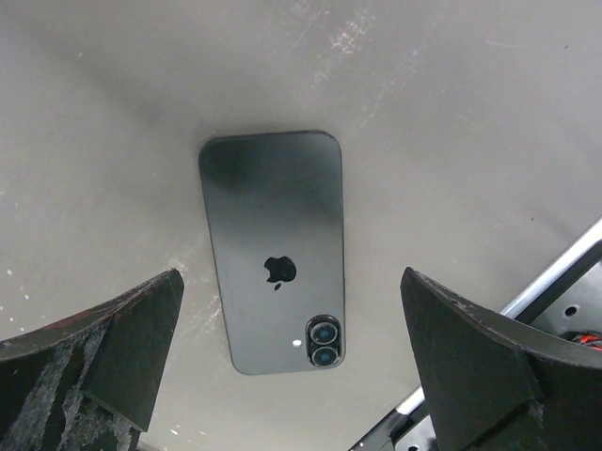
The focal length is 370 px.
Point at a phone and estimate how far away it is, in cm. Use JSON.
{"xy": [273, 187], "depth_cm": 18.8}
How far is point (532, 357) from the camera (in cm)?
6.9
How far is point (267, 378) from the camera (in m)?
0.241
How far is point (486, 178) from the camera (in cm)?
19.7
